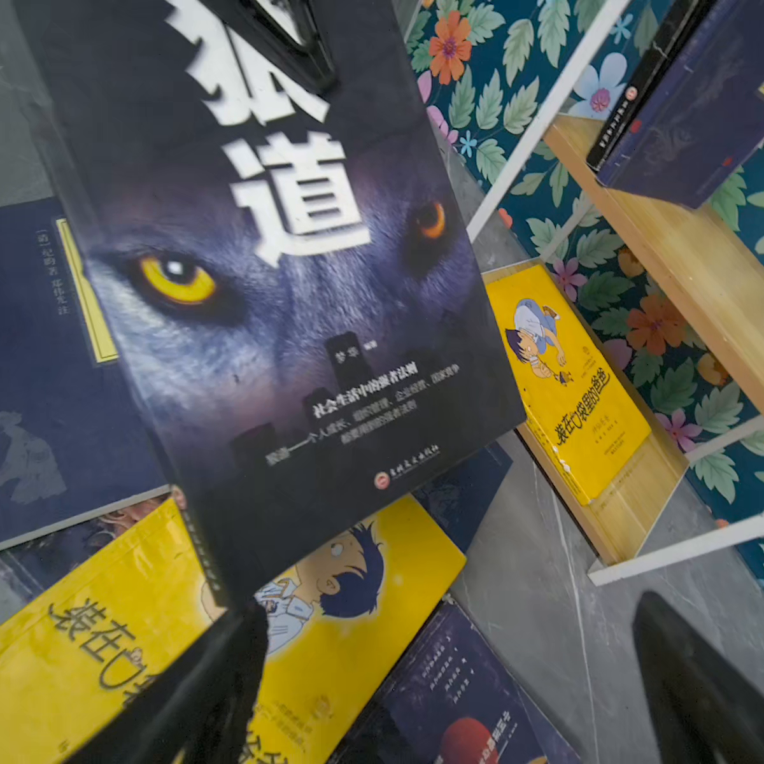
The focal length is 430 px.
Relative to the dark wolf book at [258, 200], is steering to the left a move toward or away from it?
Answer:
toward
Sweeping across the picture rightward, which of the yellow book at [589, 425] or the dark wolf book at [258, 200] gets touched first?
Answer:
the dark wolf book
